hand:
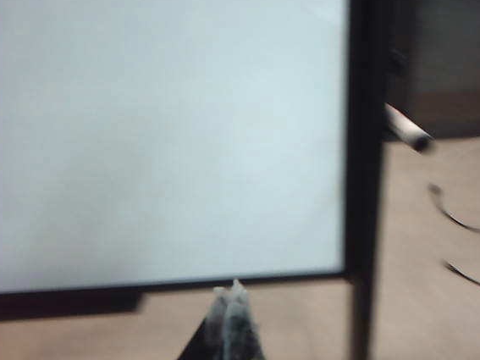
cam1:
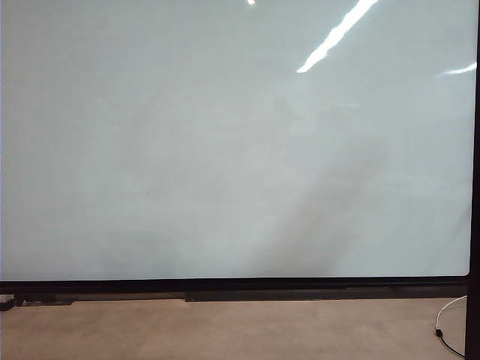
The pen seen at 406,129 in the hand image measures 1.6 cm across.
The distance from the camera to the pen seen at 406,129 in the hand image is 30.4 cm.
